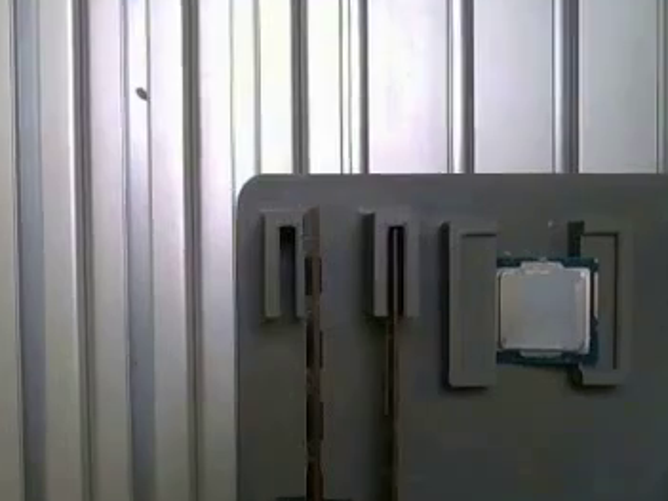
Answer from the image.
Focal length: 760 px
What's the depth of point 263,174 in this frame (cm)? No need to be exact. Number only.
Answer: 27
Could you estimate how far point 632,18 is from the camera (cm)? No need to be exact. Number only.
Answer: 29
depth of point 632,280
In cm, please. No need to be exact. Number only.
Answer: 28
If you measured straight from point 103,275 to point 632,280 with a ruler, what would you get (cm)? No need to be exact. Number only.
Answer: 19
